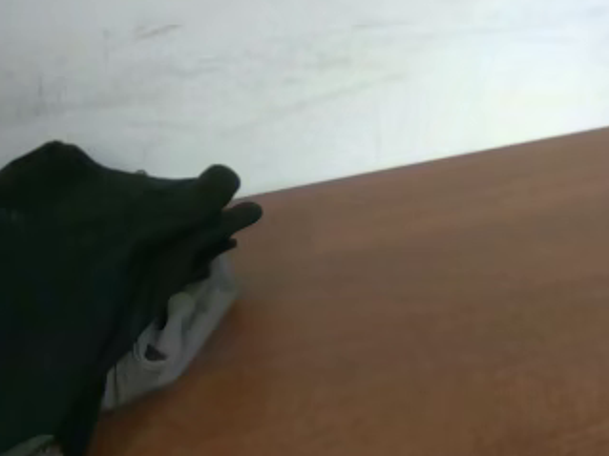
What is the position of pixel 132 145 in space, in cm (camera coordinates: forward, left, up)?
(59.7, 15.7, 7.5)

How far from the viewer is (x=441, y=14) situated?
0.573 meters

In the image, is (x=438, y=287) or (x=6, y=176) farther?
(x=6, y=176)

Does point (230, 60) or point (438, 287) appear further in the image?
point (230, 60)

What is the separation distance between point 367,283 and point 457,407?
145 millimetres

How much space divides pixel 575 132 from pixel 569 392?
399mm

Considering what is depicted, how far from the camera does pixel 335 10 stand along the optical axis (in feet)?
1.845

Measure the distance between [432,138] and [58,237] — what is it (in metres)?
0.374

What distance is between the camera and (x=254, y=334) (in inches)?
16.80

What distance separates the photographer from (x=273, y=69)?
580 millimetres

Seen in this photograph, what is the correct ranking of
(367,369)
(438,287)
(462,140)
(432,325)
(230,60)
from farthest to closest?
(462,140) > (230,60) > (438,287) > (432,325) > (367,369)

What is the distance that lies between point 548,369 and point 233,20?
0.394 metres

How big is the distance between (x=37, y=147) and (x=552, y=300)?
1.518 feet

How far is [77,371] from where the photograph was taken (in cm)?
32.8

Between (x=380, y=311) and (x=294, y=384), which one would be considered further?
(x=380, y=311)

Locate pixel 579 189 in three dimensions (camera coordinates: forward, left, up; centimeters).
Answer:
(53.1, -24.6, 3.4)

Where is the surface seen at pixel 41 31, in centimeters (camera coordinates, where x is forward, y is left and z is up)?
(54.6, 21.7, 16.3)

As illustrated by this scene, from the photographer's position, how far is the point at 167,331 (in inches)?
15.19

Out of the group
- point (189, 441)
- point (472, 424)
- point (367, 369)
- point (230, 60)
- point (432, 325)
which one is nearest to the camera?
point (472, 424)

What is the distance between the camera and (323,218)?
0.566 meters

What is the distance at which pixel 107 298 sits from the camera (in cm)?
34.9

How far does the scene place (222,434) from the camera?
34.9 cm

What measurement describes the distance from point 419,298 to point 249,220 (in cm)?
13.4
